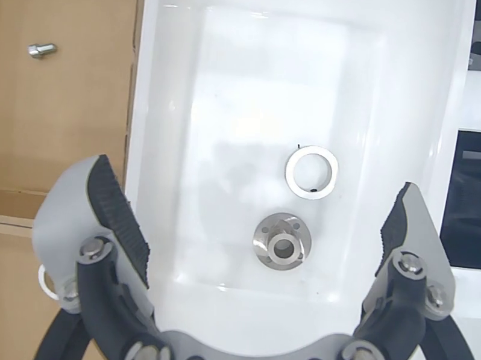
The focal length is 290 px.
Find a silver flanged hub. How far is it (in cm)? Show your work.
Location: (281, 236)
Opposite edges: (252, 241), (311, 241)
Size in the image = 311 - 252 = 59 px
True size ≈ 5.6 cm
Depth = focal length * true size / size in the image = 290 * 5.6 / 59 = 27.5 cm
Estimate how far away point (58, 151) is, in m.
0.279
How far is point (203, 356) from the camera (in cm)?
6.1
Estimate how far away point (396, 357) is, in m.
0.065
